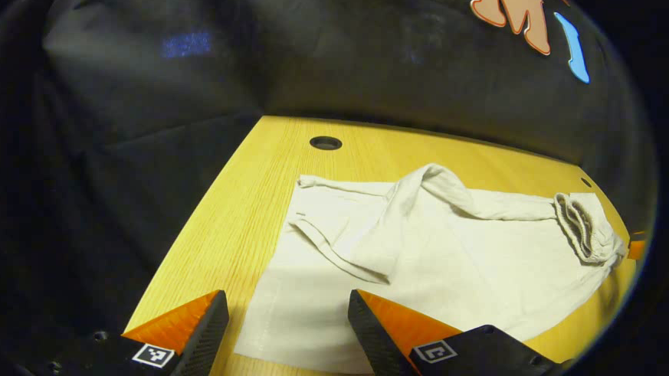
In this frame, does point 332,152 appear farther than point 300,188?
Yes

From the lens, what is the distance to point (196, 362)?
0.07 metres

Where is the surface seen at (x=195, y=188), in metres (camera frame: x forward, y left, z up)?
(0.483, 0.307, 0.001)

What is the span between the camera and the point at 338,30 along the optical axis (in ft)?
1.14

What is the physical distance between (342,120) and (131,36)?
46.3cm

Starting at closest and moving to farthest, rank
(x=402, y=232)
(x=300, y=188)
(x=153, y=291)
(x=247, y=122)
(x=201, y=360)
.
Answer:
(x=201, y=360) < (x=153, y=291) < (x=402, y=232) < (x=300, y=188) < (x=247, y=122)

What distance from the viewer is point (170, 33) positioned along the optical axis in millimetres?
266

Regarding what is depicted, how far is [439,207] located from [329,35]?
1.174 ft

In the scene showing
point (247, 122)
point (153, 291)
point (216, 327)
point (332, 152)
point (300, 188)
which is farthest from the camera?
point (247, 122)

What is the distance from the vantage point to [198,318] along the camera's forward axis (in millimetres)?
94

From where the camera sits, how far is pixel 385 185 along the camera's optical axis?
11.53 inches

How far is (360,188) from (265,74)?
1.011 ft

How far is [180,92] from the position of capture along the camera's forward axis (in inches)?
13.73

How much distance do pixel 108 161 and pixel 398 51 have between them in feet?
2.08

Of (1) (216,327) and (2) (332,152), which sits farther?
(2) (332,152)

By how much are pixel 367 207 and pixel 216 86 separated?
1.191ft

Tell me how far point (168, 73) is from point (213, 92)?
9.8cm

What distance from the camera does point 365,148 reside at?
0.40 metres

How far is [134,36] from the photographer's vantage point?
0.23 metres

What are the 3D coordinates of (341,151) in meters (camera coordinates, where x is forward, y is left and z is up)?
(0.379, -0.012, 0.065)

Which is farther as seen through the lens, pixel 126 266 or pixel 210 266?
pixel 126 266

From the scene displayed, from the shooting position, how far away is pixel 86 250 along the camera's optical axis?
310 mm

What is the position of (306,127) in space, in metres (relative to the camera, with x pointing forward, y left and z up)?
(0.443, 0.049, 0.128)
